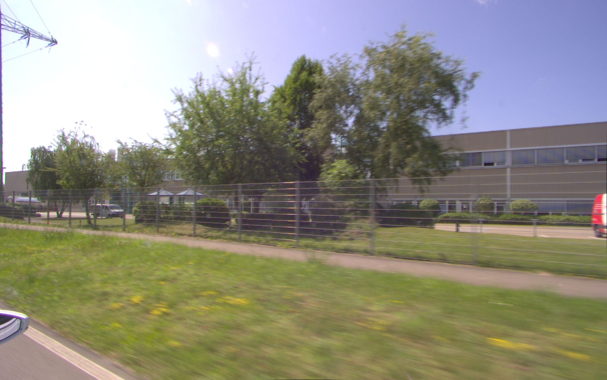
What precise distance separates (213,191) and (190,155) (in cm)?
224

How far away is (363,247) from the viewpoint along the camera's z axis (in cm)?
942

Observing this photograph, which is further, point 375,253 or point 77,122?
point 77,122

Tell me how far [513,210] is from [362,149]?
2814 cm

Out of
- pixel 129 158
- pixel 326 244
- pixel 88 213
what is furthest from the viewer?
pixel 88 213

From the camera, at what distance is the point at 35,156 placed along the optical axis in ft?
127

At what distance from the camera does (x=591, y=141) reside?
104ft

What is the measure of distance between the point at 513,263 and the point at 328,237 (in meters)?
5.61

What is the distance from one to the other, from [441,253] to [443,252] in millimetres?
454

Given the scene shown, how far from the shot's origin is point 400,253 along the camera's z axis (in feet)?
27.5

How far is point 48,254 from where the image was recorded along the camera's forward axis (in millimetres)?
8140

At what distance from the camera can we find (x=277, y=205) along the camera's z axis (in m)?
13.1

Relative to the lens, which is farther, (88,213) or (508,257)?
(88,213)

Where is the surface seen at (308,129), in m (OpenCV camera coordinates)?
(0.22, -3.25, 15.89)

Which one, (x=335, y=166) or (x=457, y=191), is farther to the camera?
(x=457, y=191)

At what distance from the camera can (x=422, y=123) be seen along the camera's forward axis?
39.8ft

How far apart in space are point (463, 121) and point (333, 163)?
6.37 metres

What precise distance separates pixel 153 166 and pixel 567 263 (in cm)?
1781

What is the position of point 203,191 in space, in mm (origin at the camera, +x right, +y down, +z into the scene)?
(-4024, -174, 12409)

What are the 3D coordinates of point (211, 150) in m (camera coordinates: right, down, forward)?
(-4.04, -1.90, 13.60)

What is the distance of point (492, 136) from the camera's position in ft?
117

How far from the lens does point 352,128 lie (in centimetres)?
1645

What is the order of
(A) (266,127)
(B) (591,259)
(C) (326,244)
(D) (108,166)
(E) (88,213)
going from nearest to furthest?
(B) (591,259) < (C) (326,244) < (A) (266,127) < (E) (88,213) < (D) (108,166)
